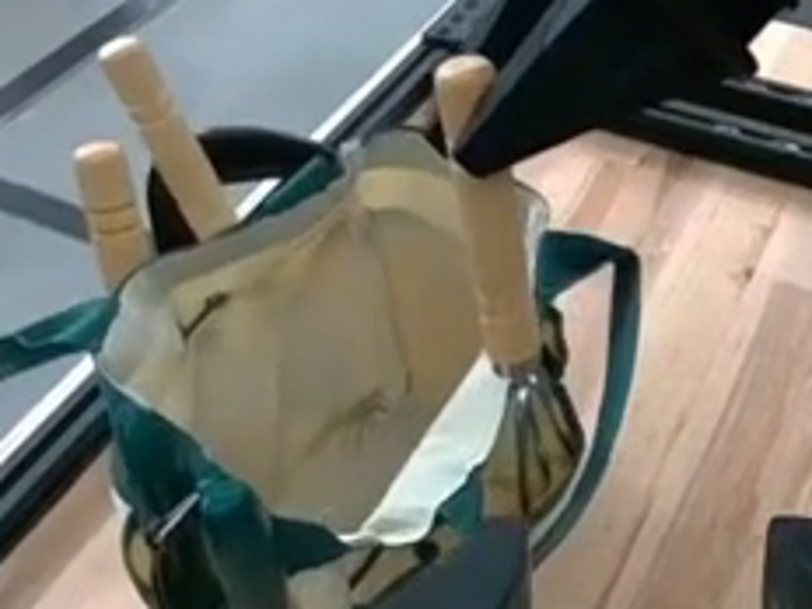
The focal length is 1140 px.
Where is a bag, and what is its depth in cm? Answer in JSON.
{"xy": [299, 379], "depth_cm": 47.0}
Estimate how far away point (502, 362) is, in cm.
34.8
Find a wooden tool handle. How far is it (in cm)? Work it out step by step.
Position in the image: (103, 169)
Edge pixels: (94, 146), (129, 271)
Apparent span = √((129 − 94)² + (271 − 146)²) = 130 px
True span ≈ 4.2 cm
Distance from the camera = focal length × true span / apparent span = 1140 × 4.2 / 130 = 36.8 cm
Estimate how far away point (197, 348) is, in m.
0.409
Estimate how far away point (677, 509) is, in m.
0.502
